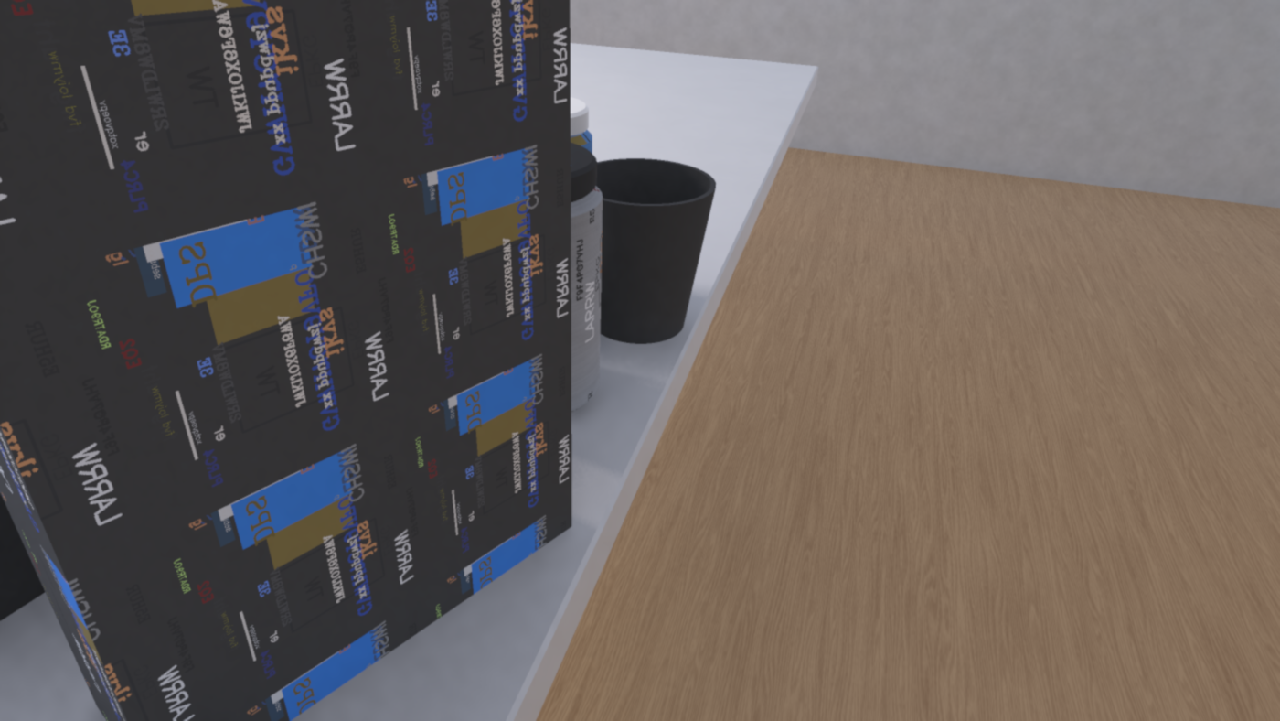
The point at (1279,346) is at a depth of 185.8 centimeters.
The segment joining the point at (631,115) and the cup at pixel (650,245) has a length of 57.6 centimeters.
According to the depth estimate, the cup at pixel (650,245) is 48.8 centimeters from the camera.
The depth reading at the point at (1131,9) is 254.1 centimeters.
